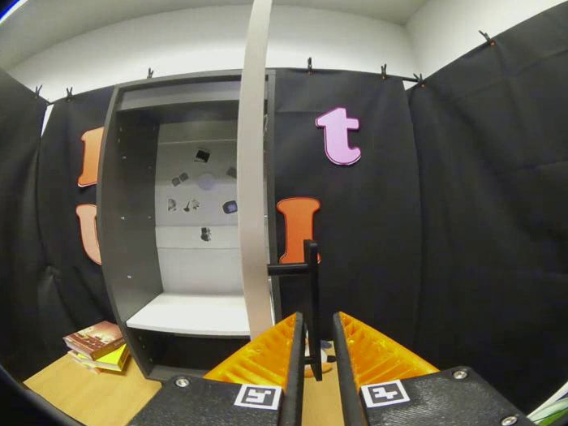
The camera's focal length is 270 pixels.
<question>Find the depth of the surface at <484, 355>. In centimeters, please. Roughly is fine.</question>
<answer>70 centimeters.</answer>
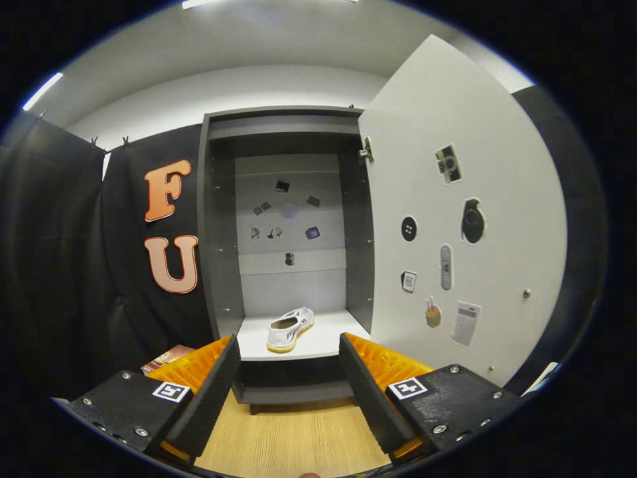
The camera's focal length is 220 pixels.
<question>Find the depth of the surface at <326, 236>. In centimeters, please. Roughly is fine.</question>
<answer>71 centimeters.</answer>
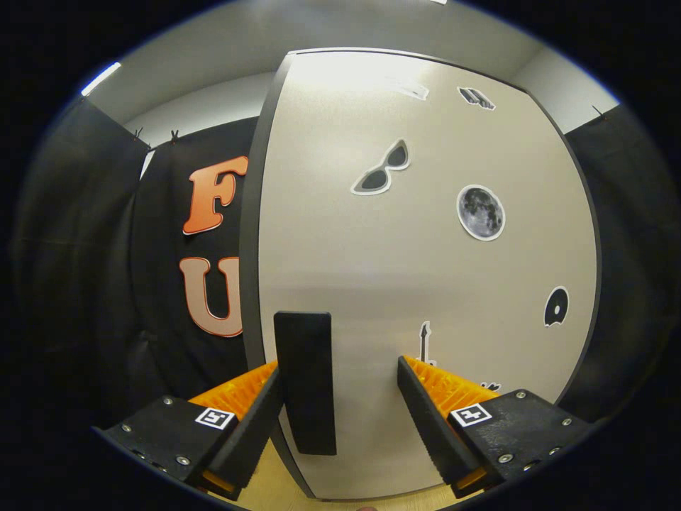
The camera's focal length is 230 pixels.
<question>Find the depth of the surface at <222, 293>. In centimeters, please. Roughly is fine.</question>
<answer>80 centimeters.</answer>
